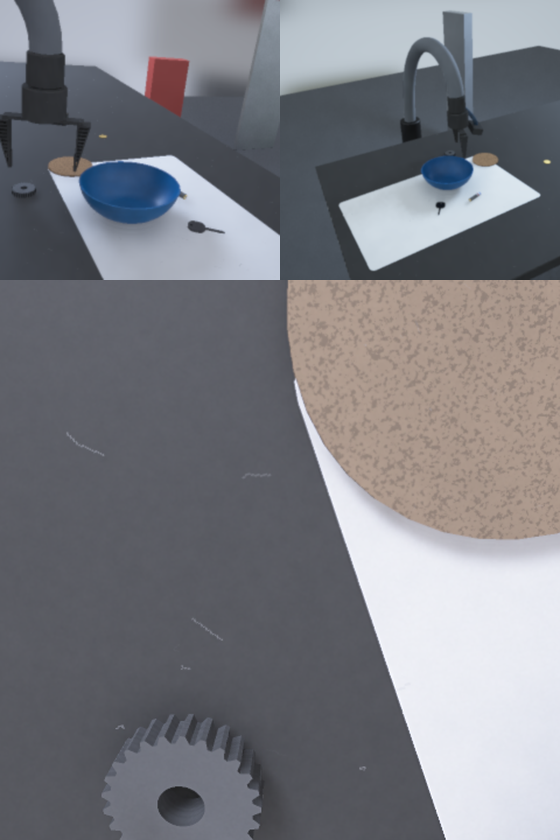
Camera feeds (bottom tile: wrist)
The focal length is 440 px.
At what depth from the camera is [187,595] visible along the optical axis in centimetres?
10.0

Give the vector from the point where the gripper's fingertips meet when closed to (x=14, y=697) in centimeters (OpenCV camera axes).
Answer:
(-6.7, 0.1, 3.4)

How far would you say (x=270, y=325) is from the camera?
0.086m

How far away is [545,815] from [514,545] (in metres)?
0.071

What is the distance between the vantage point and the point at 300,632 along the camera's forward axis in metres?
0.102

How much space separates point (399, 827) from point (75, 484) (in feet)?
0.379

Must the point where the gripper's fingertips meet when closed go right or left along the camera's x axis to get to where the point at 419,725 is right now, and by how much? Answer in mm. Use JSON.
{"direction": "right", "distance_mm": 32}

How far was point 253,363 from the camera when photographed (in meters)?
0.088

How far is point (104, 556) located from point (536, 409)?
9.4 cm

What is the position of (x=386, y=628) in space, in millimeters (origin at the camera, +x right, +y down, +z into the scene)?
(24, 16, 100)

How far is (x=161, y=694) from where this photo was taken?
107 millimetres

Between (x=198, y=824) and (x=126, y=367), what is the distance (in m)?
0.104

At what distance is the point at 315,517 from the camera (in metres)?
0.095

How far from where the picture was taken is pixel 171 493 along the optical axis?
9.5 centimetres

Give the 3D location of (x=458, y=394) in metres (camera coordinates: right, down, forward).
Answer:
(0.034, -0.031, 0.084)

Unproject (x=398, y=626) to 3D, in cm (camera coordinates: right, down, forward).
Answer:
(2.7, 1.5, 10.0)

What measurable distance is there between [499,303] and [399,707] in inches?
3.39

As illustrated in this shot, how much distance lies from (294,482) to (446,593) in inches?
1.63

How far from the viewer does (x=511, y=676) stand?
10.2 centimetres

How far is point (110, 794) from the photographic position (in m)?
0.104
